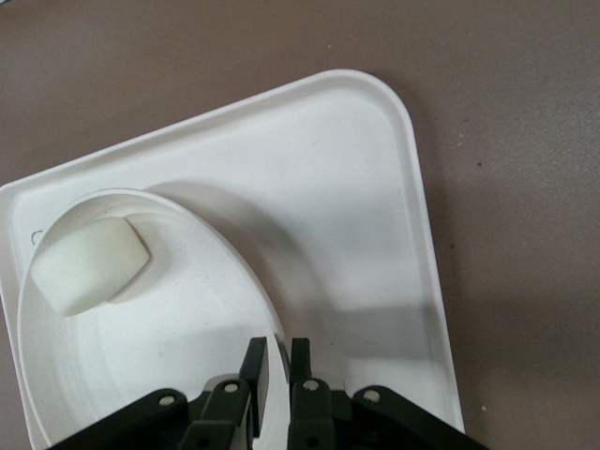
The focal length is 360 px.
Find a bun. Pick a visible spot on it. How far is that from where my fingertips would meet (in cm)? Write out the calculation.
Where the fingertips would meet: at (278, 358), depth ≈ 16.4 cm
Bun: at (89, 263), depth ≈ 18.9 cm
Ahead = object depth - fingertip depth = 18.9 - 16.4 = 2.5 cm
Right of the fingertips ≈ -10.1 cm
Down from the fingertips ≈ -4.0 cm
Straight-line distance = sqrt(ahead^2 + right^2 + down^2) = sqrt(2.5^2 + (-10.1)^2 + (-4.0)^2) = 11.1 cm
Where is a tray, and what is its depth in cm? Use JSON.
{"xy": [356, 187], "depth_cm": 16.8}
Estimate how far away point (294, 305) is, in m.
0.187
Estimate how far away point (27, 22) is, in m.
0.248
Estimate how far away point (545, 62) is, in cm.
14.0
